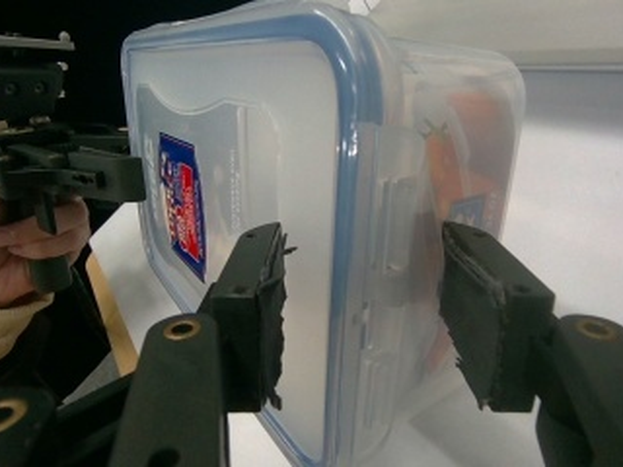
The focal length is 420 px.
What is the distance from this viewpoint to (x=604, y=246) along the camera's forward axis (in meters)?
0.17

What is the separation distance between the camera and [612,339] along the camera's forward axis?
0.06 m

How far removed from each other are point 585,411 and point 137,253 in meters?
0.41

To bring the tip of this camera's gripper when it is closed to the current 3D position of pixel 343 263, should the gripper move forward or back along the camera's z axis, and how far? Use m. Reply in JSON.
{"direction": "back", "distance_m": 0.028}

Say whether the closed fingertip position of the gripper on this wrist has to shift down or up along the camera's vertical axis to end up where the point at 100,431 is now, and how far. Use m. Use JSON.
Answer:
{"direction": "down", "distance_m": 0.021}

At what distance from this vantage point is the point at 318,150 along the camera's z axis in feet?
0.29

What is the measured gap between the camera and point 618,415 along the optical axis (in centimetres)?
4.9

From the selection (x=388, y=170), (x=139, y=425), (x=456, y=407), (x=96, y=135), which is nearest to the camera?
(x=139, y=425)

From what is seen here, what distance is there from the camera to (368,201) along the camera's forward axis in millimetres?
81

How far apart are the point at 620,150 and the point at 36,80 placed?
32.6 cm

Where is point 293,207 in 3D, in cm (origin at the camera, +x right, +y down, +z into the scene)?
(-0.4, -0.6, 10.1)

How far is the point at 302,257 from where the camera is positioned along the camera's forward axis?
0.321 feet

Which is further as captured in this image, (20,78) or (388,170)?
(20,78)

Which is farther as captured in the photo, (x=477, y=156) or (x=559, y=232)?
(x=559, y=232)

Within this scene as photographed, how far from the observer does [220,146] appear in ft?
0.51

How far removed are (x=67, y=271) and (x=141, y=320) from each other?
6.6 cm

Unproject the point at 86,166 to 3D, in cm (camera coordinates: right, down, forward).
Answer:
(-11.6, -3.5, 22.2)

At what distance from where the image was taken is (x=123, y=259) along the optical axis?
425 millimetres

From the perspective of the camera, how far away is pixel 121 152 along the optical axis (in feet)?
0.91

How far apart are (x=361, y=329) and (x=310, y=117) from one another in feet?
0.15

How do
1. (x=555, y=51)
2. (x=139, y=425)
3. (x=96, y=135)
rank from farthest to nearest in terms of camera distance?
(x=96, y=135) → (x=555, y=51) → (x=139, y=425)

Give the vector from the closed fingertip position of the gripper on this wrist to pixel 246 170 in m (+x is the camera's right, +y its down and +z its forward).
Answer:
(-0.033, -0.026, 0.021)

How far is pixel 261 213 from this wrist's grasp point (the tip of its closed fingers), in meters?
0.03

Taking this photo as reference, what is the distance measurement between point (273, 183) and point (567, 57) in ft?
0.68

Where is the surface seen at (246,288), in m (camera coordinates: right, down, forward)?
(-0.011, 0.009, 0.070)

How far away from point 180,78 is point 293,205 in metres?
0.11

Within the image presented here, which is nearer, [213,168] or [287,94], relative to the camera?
[287,94]
